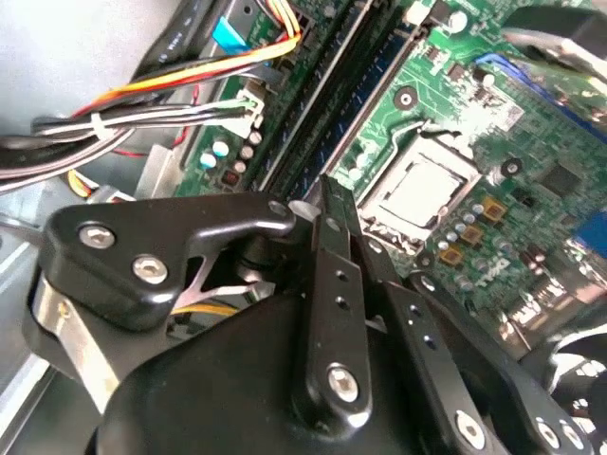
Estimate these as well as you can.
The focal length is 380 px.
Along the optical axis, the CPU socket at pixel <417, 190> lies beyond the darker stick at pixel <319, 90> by 52 millimeters.
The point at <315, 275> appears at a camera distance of 93 millimeters.
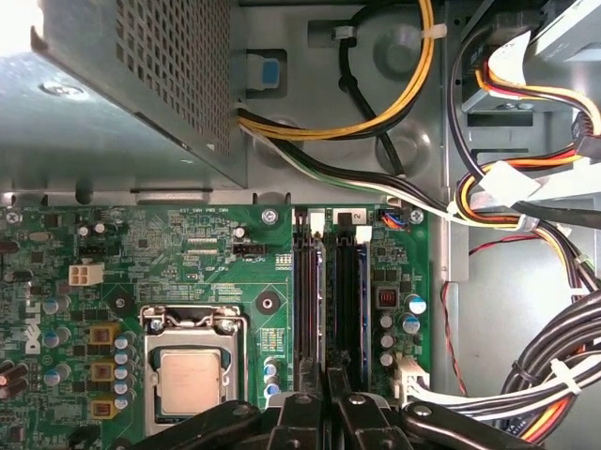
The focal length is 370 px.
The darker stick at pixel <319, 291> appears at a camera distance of 164 millimeters.
